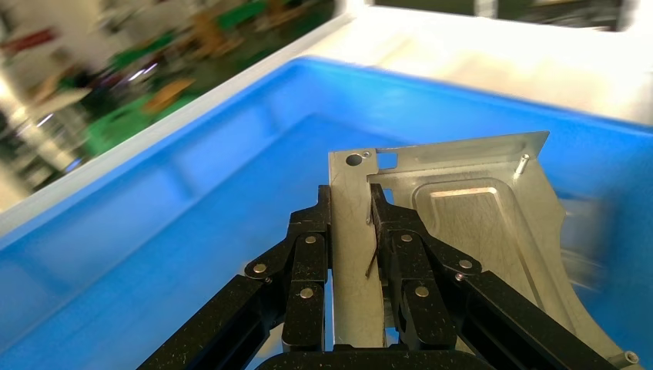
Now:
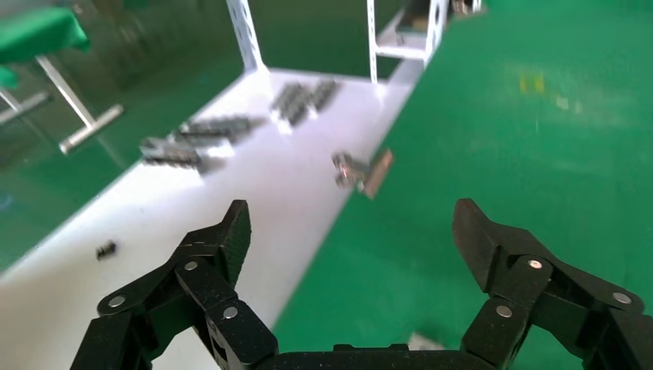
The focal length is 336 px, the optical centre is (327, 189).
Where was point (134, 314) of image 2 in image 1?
on the gripper
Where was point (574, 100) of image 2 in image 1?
out of view
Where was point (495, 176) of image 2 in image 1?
out of view
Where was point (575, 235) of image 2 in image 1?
out of view
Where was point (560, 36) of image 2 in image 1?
out of view
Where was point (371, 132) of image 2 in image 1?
hidden
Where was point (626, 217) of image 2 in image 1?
out of view
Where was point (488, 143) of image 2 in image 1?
out of view
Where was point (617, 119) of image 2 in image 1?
out of view
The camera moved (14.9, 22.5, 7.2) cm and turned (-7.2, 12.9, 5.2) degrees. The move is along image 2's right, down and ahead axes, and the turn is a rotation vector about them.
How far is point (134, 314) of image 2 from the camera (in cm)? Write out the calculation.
Same point in image 1: it moves with the camera, so can't triangulate
Depth by eye ≈ 9.3 cm
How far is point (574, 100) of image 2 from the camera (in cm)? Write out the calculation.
Same point in image 1: out of view, so can't triangulate
Depth by eye ≈ 41.5 cm
